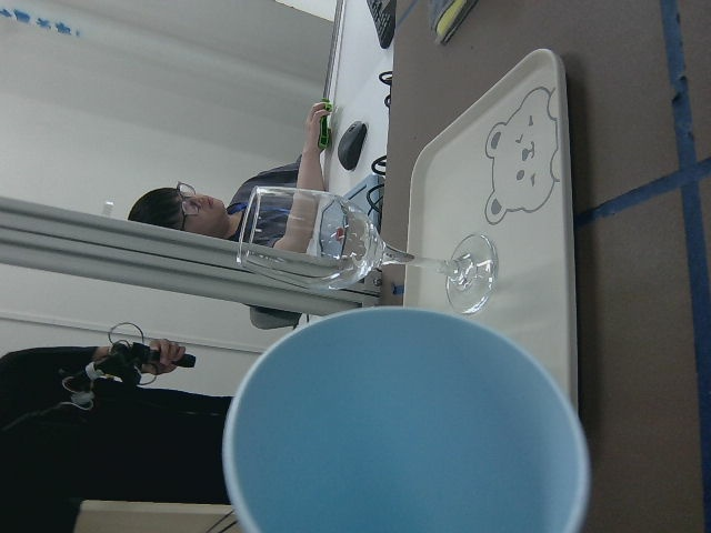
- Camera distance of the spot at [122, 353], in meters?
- 1.077 m
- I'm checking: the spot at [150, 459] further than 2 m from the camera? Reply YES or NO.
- NO
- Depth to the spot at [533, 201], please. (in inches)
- 15.2 in
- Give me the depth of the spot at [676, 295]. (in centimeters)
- 27.1 cm
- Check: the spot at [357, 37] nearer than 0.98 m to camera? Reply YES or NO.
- NO
